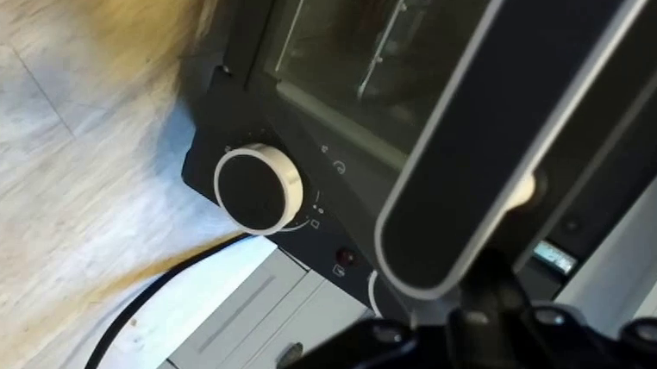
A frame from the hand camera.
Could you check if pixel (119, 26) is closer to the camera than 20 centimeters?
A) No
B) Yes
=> A)
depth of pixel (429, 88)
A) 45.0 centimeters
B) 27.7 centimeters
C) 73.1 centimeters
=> B)
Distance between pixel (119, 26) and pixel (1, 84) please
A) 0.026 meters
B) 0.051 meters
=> B)
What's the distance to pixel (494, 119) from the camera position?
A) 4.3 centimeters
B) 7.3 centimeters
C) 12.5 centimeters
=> C)
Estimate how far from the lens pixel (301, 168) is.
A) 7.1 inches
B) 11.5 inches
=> B)
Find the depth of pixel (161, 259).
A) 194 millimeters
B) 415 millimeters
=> B)
